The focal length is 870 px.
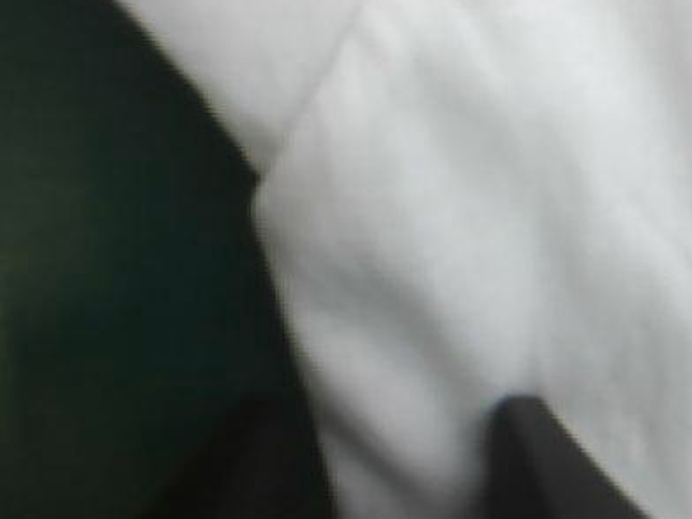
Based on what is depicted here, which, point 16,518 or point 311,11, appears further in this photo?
point 16,518

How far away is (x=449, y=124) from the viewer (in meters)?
0.10

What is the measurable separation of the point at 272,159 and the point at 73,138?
2.4 cm

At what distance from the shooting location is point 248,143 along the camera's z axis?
101 millimetres

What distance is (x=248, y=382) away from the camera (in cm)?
11.4

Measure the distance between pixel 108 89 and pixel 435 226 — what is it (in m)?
0.04

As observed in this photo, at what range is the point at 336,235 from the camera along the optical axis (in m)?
0.10

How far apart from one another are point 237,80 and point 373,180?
0.02 metres

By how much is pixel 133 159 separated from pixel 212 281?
1.8cm

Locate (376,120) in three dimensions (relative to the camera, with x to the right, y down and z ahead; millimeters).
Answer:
(4, -16, 100)

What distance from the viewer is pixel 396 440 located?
0.11m

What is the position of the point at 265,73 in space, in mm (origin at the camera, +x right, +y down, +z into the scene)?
(-9, -21, 99)

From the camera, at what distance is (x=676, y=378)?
0.11 m

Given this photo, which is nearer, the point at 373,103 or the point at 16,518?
the point at 373,103

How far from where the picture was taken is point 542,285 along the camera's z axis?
0.11 meters

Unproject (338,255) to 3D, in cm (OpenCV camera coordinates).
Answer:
(-0.1, -0.1, 10.2)

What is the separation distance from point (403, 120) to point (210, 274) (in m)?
0.03

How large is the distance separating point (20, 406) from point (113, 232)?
27 mm

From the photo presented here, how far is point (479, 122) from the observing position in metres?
0.10

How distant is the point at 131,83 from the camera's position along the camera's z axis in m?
0.10
